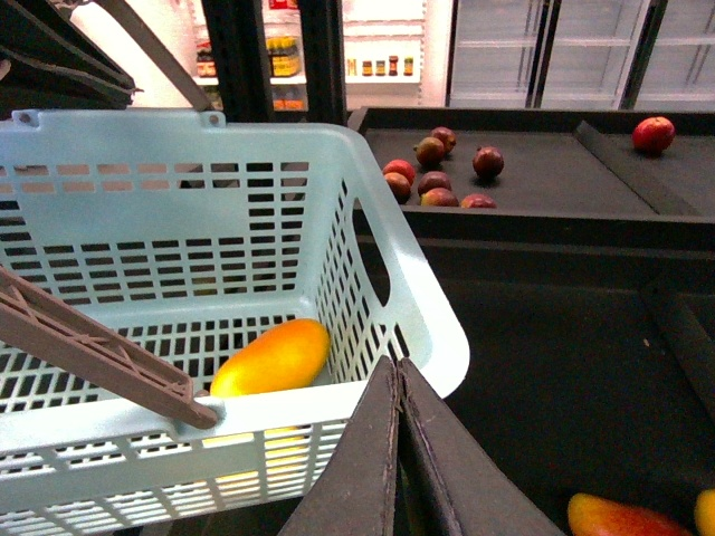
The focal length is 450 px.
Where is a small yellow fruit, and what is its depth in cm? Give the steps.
Pixel: (286, 357)
Endpoints: (224, 363), (328, 349)
Size in the image = sqrt((328 - 224)^2 + (363 - 349)^2) = 105 px
Actual size ≈ 8.9 cm
Distance from the camera = focal length * actual size / size in the image = 450 * 8.9 / 105 = 38.1 cm
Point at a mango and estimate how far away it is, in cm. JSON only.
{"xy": [594, 516], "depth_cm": 43.7}
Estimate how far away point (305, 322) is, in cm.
40.1
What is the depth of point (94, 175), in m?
0.37
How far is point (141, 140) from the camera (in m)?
0.36
